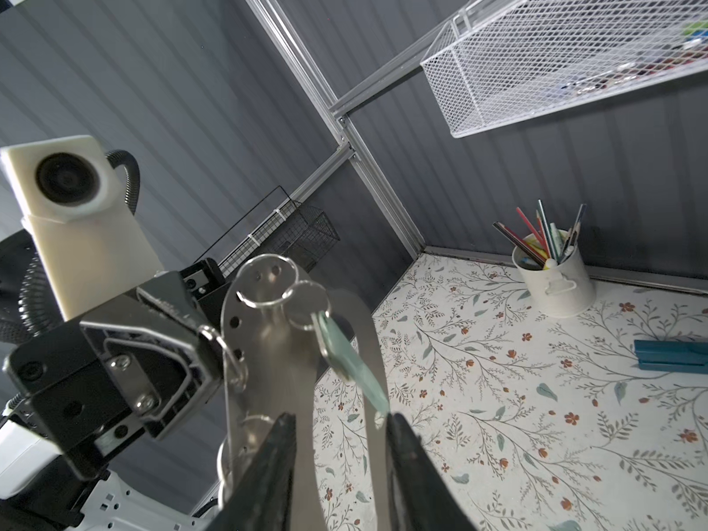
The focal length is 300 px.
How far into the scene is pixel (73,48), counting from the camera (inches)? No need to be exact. 21
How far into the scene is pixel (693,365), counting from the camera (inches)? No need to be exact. 15
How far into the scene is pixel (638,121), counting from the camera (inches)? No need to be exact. 15
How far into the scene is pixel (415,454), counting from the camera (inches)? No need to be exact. 3
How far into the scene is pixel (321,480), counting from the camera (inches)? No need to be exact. 23
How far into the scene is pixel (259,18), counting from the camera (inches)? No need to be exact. 27
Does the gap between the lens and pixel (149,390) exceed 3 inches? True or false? True
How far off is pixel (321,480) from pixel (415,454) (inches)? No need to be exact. 25
